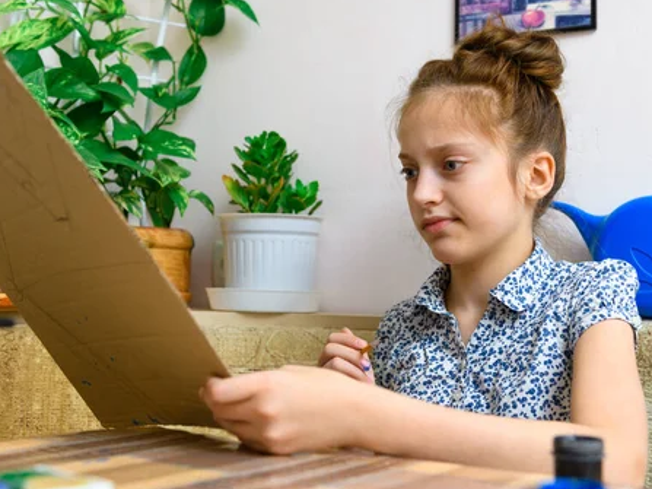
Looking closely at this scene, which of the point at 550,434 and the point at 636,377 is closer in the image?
the point at 550,434

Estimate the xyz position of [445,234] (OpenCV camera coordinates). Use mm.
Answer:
(172, -15, 1237)

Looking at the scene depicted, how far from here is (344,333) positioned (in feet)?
3.55

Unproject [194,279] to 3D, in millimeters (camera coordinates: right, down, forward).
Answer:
(-313, 83, 2044)

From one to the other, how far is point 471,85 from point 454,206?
20cm

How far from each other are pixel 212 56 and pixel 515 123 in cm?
97

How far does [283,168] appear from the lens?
5.87ft

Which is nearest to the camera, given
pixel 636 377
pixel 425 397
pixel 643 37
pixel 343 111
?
pixel 636 377

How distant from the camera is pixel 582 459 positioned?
1.51 ft

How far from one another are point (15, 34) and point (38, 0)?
0.34 ft

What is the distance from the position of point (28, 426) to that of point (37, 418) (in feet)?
0.07

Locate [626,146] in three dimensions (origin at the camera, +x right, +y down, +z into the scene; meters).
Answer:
(0.54, -0.17, 1.54)

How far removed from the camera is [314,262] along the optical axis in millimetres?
1798

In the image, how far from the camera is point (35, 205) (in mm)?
671

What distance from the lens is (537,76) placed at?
1.32 metres

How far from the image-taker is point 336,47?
73.1 inches

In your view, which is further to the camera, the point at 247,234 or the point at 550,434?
the point at 247,234

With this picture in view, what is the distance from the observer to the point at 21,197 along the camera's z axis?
68cm

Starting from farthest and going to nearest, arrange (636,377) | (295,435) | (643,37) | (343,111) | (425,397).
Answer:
(343,111) > (643,37) > (425,397) > (636,377) > (295,435)

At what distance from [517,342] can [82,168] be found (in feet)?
2.56

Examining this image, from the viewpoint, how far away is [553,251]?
5.24 feet

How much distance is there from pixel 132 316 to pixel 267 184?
3.60ft

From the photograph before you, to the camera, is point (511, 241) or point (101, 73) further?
point (101, 73)
